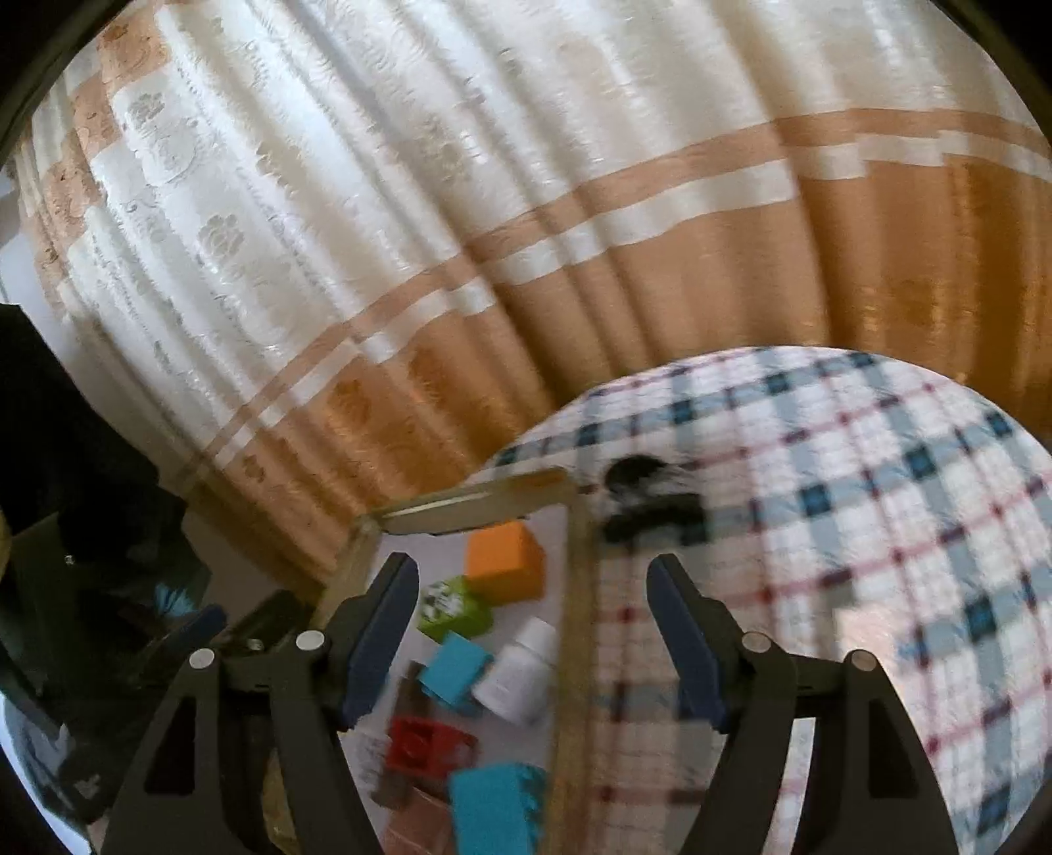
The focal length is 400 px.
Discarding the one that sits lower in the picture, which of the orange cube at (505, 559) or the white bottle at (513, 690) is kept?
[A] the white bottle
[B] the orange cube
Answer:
B
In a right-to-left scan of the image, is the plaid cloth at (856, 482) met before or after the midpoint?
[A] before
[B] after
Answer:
A
